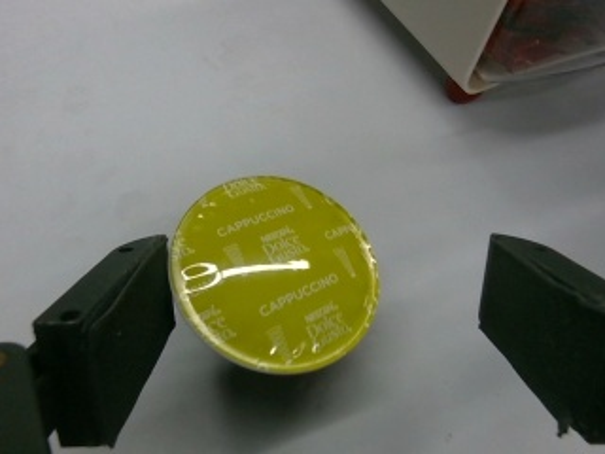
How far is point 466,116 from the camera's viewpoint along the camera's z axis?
0.192 metres

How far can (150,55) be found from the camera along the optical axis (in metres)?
0.201

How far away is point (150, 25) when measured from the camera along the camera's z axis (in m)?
0.215

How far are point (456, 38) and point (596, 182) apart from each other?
0.279 ft

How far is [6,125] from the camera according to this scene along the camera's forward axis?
170 mm

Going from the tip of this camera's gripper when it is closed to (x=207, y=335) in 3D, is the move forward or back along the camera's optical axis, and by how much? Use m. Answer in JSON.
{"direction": "back", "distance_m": 0.019}

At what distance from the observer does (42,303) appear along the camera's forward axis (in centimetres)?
13.0

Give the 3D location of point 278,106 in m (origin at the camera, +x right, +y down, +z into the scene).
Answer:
(-0.011, -0.055, 0.187)

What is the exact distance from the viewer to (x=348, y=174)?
0.168m

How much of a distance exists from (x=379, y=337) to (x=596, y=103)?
17.1cm

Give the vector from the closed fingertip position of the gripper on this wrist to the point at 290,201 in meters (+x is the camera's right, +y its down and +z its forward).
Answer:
(-0.011, -0.015, 0.001)

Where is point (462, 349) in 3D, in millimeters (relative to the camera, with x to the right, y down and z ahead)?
(51, 39, 132)

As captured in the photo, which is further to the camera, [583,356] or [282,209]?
[282,209]

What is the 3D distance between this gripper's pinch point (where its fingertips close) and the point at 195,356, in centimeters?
5.3

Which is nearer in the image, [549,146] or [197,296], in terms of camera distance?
[197,296]

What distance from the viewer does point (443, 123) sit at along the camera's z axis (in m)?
0.188

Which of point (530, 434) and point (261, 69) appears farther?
point (261, 69)

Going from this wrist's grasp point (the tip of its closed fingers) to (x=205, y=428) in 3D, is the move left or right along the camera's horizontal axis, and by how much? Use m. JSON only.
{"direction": "left", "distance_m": 0.035}

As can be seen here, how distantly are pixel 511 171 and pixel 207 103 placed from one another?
136mm

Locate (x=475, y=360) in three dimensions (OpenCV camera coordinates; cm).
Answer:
(5.5, 4.2, 13.0)

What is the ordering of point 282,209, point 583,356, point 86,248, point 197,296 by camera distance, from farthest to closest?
point 86,248 → point 282,209 → point 197,296 → point 583,356

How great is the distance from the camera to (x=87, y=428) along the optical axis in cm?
6.5

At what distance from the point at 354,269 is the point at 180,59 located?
151mm

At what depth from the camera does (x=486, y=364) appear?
13.0 cm

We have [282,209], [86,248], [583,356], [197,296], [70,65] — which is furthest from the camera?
[70,65]

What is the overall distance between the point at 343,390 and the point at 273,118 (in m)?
0.117

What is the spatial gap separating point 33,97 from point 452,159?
0.615ft
